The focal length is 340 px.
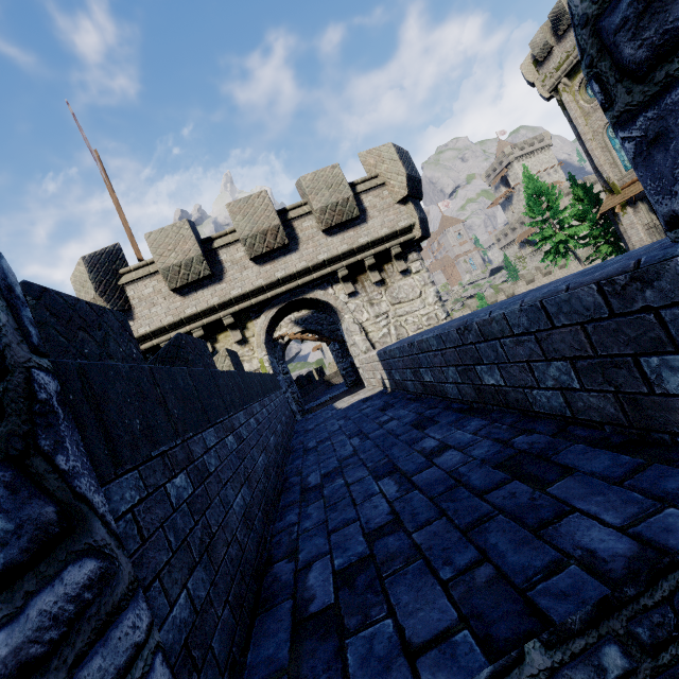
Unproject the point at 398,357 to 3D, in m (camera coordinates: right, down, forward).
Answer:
(1.12, 0.33, 6.48)

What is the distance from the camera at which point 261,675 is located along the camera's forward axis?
1604mm

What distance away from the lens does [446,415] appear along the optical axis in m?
4.31

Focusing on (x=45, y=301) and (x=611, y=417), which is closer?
(x=611, y=417)

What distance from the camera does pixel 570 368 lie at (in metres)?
2.41

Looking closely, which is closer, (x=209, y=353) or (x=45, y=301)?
(x=45, y=301)

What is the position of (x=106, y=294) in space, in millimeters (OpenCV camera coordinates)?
(-6843, -1325, 9977)

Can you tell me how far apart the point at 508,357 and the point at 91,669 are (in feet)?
10.4

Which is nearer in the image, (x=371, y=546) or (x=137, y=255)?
(x=371, y=546)

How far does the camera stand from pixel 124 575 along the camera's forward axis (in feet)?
4.04

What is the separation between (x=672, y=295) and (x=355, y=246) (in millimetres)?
10037

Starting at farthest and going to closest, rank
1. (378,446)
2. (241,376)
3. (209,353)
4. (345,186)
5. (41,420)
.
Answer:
(345,186)
(209,353)
(241,376)
(378,446)
(41,420)

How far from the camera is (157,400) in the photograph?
2.14 m

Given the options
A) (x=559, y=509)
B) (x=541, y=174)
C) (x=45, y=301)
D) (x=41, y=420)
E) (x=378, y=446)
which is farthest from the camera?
(x=541, y=174)

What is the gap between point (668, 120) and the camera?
1.50m

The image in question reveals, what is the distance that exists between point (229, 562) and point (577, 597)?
1.86 m

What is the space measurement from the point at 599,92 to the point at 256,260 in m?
10.1

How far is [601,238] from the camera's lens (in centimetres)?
3469

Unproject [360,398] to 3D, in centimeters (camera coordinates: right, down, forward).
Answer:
(58, 164, 947)

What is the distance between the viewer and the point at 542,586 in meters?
1.40

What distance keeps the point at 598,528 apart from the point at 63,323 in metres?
3.65

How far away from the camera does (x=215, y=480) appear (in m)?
2.50

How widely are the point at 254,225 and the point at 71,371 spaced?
32.2 ft
